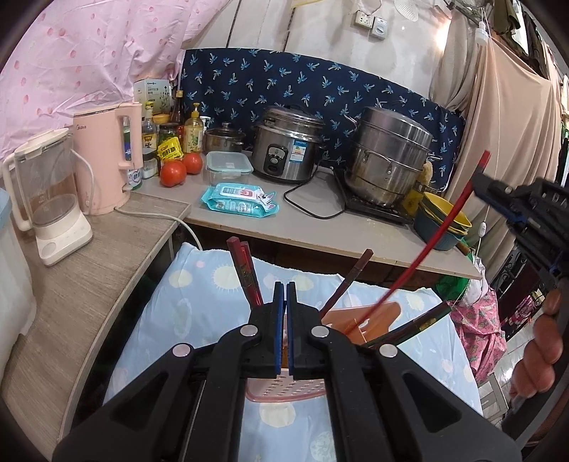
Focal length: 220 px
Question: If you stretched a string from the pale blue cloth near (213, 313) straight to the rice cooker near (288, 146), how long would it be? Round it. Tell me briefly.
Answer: Somewhere around 0.56 m.

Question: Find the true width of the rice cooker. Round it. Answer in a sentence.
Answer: My estimate is 0.24 m.

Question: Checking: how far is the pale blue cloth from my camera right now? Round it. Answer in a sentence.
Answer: The camera is 0.32 m from the pale blue cloth.

